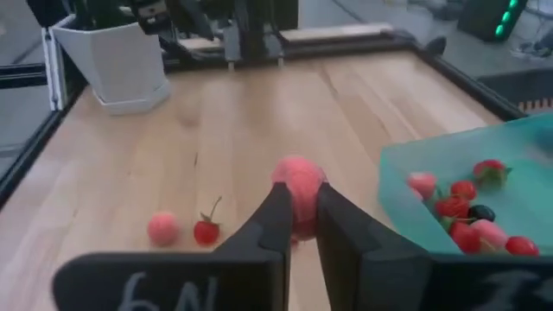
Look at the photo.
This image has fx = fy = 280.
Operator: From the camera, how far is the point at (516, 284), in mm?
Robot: 36
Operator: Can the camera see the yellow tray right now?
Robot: No
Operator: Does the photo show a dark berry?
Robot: Yes
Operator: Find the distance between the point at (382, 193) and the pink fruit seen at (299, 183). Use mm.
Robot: 238
